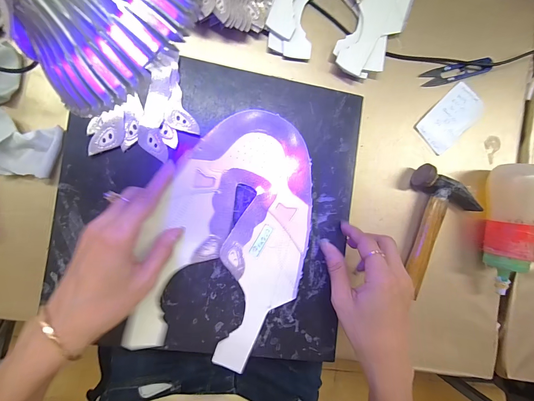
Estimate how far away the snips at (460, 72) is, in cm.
37.2
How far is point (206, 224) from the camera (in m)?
0.27
